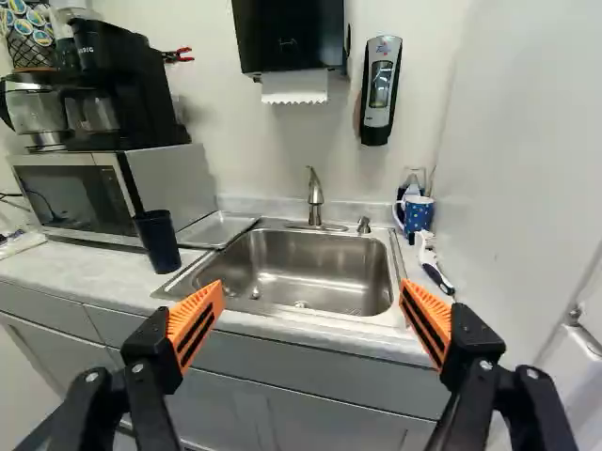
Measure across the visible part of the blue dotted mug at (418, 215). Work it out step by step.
Physical size ≈ 12.1 cm
Edge pixels: (418, 195), (418, 230)
Size in pixels = 230 − 195 = 35 px
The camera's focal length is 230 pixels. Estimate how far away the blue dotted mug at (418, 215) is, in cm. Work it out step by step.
Depth = focal length × physical size / size in pixels = 230 × 12.1 / 35 = 79.5 cm
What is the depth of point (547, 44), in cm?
29.8
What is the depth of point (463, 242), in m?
0.526
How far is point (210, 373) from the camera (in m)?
0.614
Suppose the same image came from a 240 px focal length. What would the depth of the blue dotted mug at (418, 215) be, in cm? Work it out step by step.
Depth = focal length × physical size / size in pixels = 240 × 12.1 / 35 = 83.0 cm
